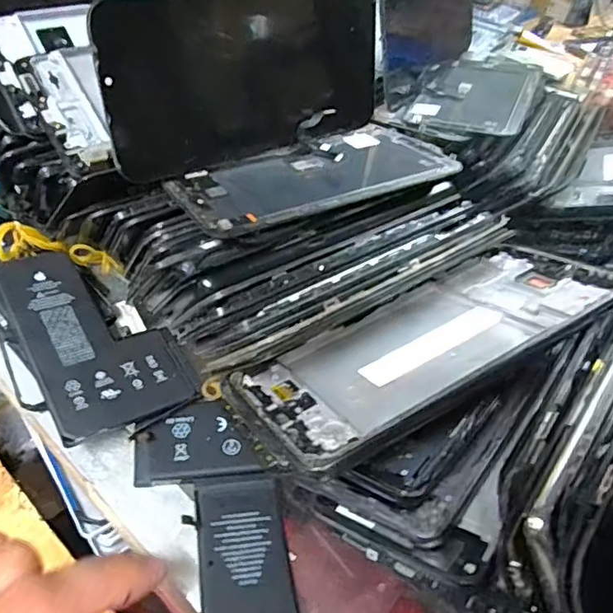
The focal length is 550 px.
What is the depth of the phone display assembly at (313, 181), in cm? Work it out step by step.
Opposite edges: (186, 213), (432, 145)
Actual span: about 12.6 cm
Apparent span = sqrt((432 - 186)^2 + (213 - 145)^2) = 255 px
Depth = focal length * actual span / apparent span = 550 * 12.6 / 255 = 27.2 cm
